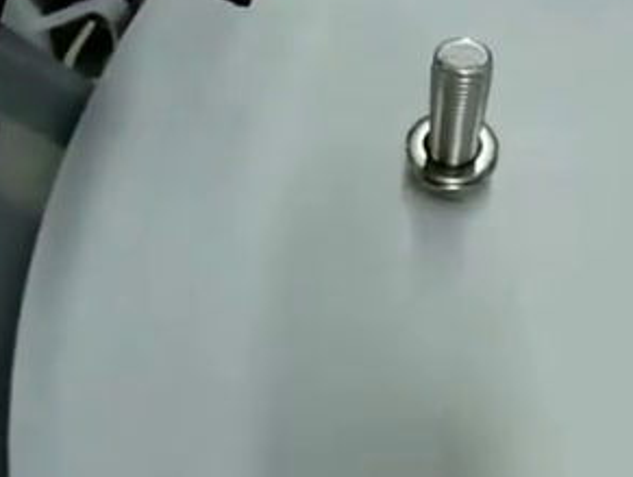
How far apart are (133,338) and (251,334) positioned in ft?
0.185

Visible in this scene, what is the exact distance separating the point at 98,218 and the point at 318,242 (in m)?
0.121

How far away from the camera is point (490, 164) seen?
16.5 cm

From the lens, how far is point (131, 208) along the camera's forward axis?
0.713 ft

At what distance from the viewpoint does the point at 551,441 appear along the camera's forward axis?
132 millimetres

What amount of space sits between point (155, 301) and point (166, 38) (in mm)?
184

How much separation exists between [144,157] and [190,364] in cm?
11.4

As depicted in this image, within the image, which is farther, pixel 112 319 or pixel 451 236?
pixel 112 319

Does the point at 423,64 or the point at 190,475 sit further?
the point at 423,64

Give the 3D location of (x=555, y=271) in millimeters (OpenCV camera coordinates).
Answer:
(89, 10, 158)

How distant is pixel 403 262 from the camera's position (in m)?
0.172

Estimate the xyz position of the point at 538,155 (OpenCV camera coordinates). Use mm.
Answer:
(91, -39, 181)

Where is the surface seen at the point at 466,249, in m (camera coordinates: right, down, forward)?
(0.056, 0.003, 0.169)

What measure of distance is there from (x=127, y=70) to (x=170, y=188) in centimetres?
11.9

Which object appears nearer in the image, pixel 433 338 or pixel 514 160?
pixel 433 338

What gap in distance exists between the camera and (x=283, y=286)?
0.179m

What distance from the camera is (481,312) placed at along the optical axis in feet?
0.515

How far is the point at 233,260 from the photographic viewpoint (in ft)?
0.621

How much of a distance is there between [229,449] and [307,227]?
0.296ft

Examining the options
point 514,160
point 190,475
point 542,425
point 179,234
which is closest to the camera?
point 542,425

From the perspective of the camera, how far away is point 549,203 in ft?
0.558

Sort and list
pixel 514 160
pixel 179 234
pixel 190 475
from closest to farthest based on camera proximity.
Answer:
pixel 190 475 → pixel 514 160 → pixel 179 234

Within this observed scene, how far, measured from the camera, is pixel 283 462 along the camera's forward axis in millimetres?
151
